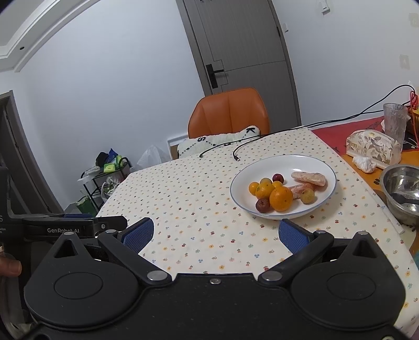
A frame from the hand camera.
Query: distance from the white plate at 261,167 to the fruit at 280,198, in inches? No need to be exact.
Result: Roughly 5in in a straight line.
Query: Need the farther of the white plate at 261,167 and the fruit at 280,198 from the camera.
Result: Looks like the white plate.
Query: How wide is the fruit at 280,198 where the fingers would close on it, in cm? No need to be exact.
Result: Approximately 4cm.
